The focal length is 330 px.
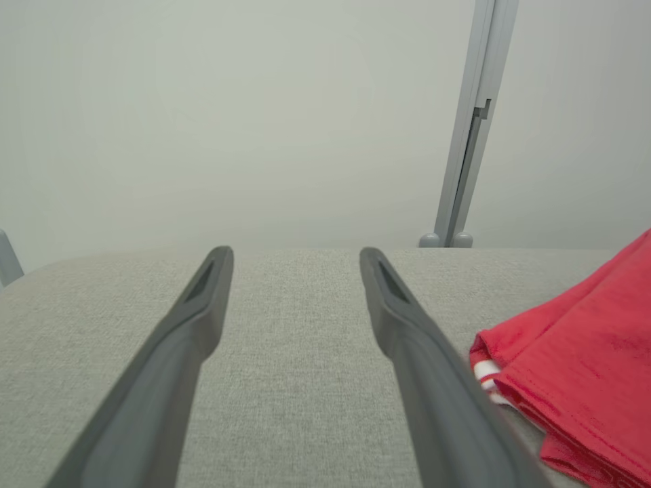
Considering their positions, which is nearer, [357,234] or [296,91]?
[296,91]

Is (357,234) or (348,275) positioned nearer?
(348,275)

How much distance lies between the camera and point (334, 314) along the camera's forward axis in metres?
0.286

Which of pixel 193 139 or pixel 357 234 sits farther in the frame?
pixel 357 234

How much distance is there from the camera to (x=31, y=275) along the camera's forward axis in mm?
370

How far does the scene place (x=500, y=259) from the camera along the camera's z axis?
0.377 meters

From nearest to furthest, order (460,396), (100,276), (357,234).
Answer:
(460,396) < (100,276) < (357,234)

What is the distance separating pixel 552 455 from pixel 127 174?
2.447ft

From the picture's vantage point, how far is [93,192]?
666 millimetres

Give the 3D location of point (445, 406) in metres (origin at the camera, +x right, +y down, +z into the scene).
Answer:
(0.022, 0.030, 0.063)

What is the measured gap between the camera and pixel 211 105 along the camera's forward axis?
58.6 centimetres

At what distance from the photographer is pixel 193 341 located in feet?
0.239

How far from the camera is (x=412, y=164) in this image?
2.107 ft

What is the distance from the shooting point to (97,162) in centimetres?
63.5

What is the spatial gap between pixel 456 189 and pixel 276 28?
443 mm

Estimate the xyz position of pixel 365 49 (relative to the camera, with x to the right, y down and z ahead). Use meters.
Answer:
(0.067, -0.324, 0.544)

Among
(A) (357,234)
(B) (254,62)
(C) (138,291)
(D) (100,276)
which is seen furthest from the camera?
(A) (357,234)

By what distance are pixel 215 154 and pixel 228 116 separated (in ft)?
0.254

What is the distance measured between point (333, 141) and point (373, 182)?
114 millimetres

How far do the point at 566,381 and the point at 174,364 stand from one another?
232 mm

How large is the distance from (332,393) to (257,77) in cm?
53.4

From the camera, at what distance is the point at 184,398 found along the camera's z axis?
0.067m

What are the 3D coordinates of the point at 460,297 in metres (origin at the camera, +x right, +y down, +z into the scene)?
(0.121, 0.048, 0.307)
